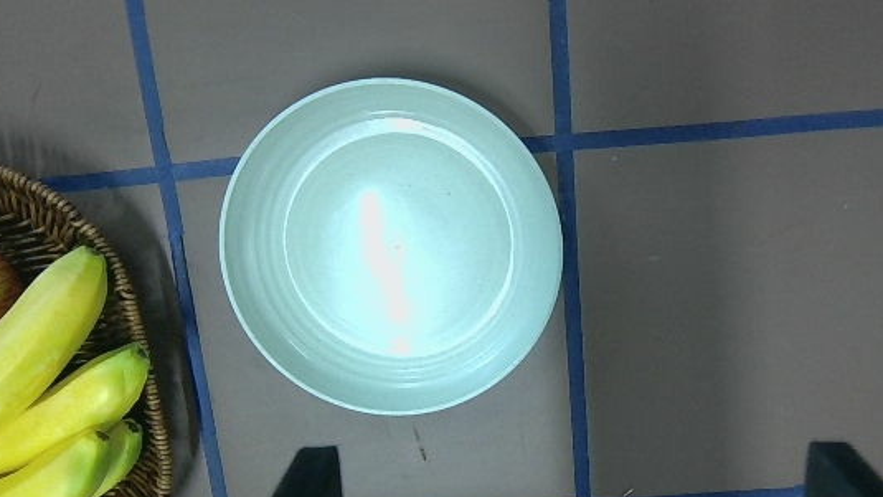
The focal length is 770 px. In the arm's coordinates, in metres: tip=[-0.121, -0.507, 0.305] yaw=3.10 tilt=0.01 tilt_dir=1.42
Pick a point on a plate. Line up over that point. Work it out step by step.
Plate: at (391, 236)
Going straight down, the gripper lands at: (549, 233)
Offset right in the picture ≈ -0.092 m
Offset up in the picture ≈ -0.003 m
Picture right, in the arm's axes = (cos(yaw), sin(yaw)) = (cos(3.10), sin(3.10)) = (-0.999, 0.042)
Picture up, in the arm's axes = (-sin(yaw), cos(yaw)) = (-0.042, -0.999)
Move = offset right · picture right + offset up · picture up = -0.092 · (-0.999, 0.042) + (-0.003) · (-0.042, -0.999) = (0.092, -0.001) m
New position = tip + move = (-0.121, -0.507) + (0.092, -0.001) = (-0.029, -0.508) m
Length of the move = √(0.092² + (-0.001)²) = 0.092 m
Lined up before moving (within 0.02 m)? 0.092 ≥ 0.02, so no
